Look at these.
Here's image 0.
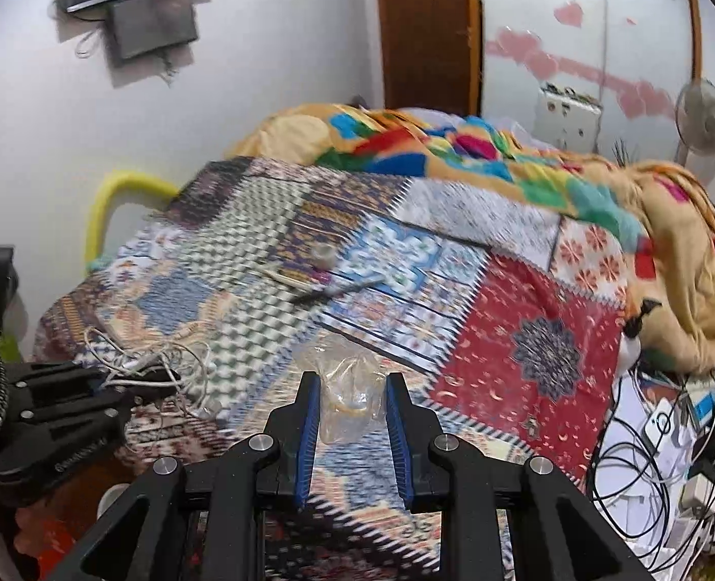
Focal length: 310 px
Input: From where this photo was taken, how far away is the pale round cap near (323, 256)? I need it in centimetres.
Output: 44.4 centimetres
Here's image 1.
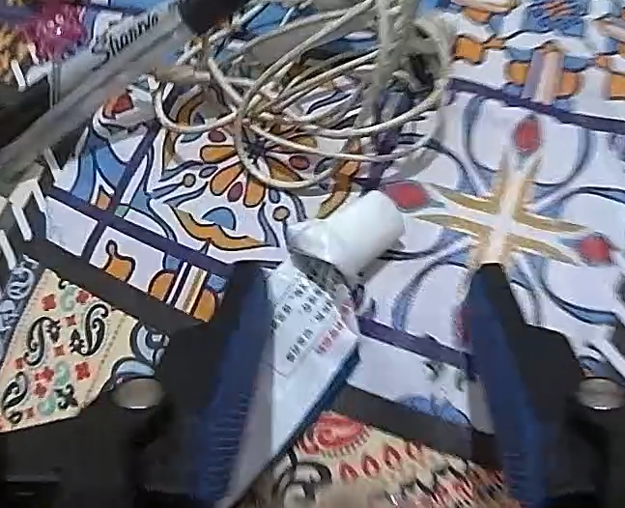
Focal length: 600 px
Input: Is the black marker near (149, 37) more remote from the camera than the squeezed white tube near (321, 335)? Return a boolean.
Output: true
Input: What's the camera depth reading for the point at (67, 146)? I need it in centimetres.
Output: 17.2 centimetres
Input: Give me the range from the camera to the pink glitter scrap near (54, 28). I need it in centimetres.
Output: 19.2 centimetres
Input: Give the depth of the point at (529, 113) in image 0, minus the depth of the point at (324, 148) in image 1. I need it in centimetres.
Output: 136.2 centimetres
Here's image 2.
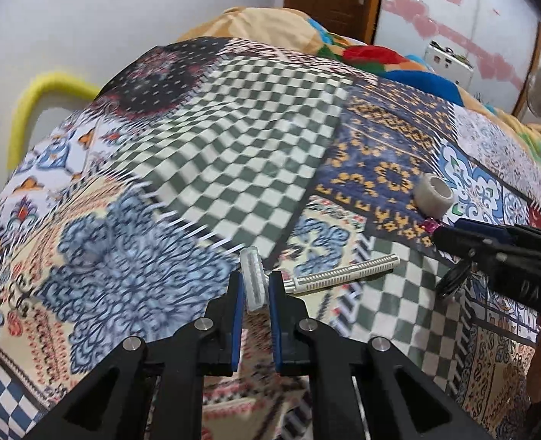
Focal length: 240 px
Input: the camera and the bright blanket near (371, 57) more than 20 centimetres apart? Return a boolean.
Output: true
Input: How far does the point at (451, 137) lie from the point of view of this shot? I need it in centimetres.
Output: 21.8 centimetres
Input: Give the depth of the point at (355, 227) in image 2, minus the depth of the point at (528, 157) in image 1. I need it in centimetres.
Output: 2.3 centimetres
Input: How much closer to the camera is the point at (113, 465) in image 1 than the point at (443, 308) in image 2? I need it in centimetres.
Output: 5.1 centimetres
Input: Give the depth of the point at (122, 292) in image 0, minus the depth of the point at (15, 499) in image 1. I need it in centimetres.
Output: 36.2 centimetres
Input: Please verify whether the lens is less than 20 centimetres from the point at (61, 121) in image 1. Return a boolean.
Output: true
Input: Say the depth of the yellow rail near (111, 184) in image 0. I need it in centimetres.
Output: 88.7 centimetres
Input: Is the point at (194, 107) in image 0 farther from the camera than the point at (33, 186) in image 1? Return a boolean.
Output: true
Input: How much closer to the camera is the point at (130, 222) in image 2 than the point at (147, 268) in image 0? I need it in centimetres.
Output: 35.7 centimetres
